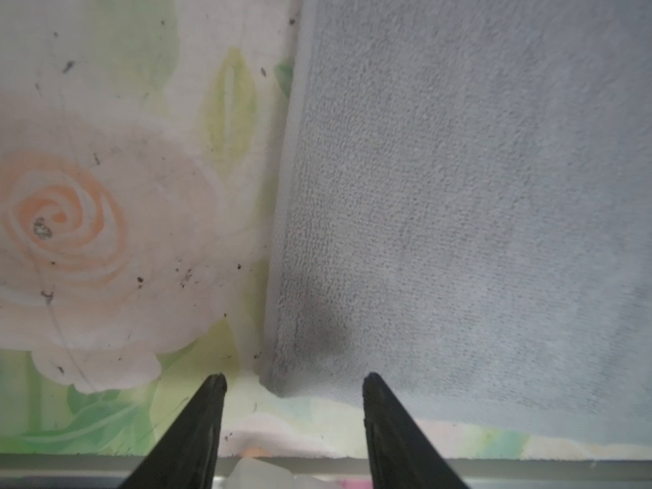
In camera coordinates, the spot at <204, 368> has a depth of 11 cm.
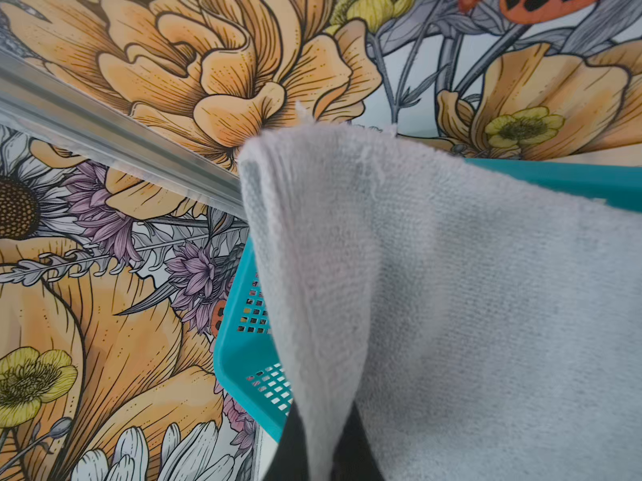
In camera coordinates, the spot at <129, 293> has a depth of 31 cm.
